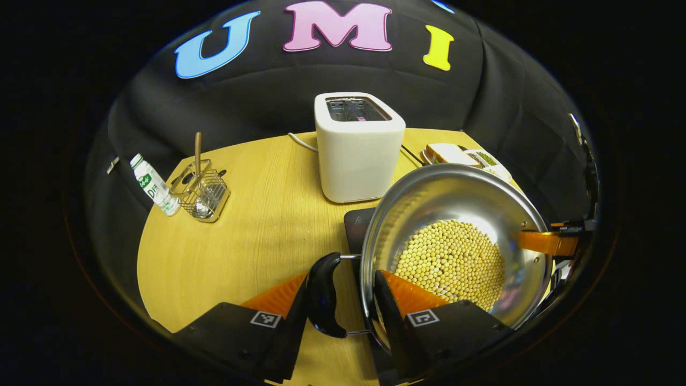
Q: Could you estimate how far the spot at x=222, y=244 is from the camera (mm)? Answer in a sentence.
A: The spot at x=222, y=244 has a depth from the camera of 249 mm.
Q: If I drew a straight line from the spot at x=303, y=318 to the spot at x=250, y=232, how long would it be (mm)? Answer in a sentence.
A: Going straight from the spot at x=303, y=318 to the spot at x=250, y=232 covers 241 mm.
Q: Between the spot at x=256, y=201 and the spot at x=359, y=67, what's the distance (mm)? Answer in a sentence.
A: In the real scene, the spot at x=256, y=201 and the spot at x=359, y=67 are separated by 572 mm, point to point.
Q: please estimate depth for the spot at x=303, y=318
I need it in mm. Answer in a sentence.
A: The depth at the spot at x=303, y=318 is 82 mm.
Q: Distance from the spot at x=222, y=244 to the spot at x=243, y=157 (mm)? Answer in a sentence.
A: Between the spot at x=243, y=157 and the spot at x=222, y=244, the distance is 307 mm.
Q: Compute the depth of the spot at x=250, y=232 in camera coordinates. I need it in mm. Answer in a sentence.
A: The range from the camera to the spot at x=250, y=232 is 273 mm.
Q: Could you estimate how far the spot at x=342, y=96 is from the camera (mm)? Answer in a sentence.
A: Relative to the camera, the spot at x=342, y=96 sits at a depth of 300 mm.
